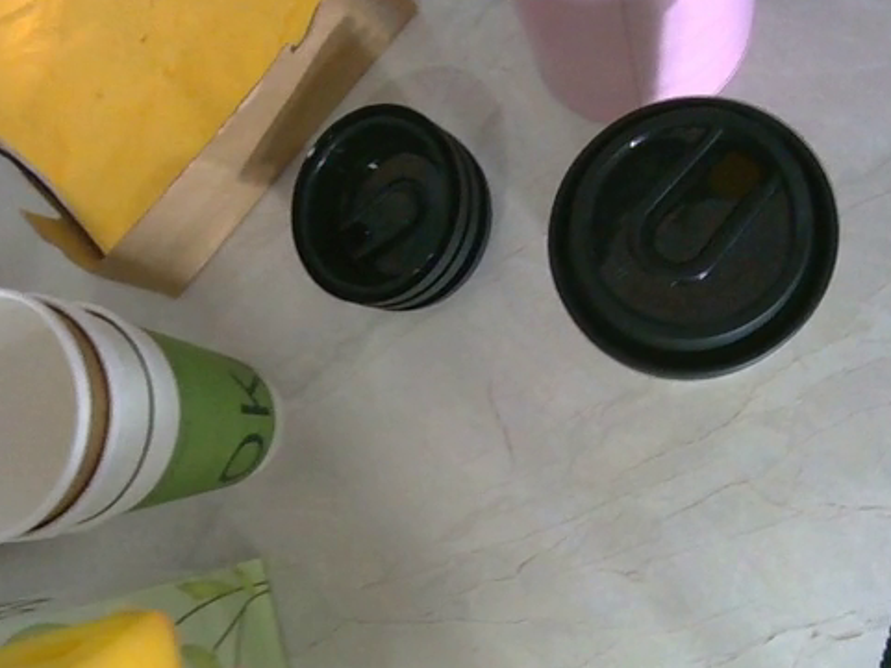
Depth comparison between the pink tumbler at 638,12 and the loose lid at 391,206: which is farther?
The loose lid.
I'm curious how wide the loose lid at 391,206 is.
94 mm.
